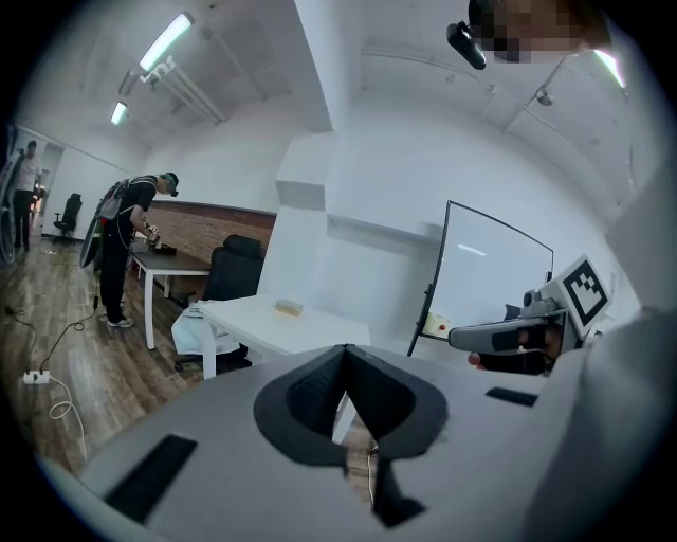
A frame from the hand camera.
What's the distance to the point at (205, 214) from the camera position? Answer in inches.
63.8
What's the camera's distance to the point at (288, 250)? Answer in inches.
46.6
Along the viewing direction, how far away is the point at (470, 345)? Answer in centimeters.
13.6
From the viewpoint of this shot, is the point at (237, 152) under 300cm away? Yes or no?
yes
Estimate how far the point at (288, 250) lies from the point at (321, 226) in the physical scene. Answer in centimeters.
31.2
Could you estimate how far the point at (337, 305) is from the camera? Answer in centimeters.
128.5
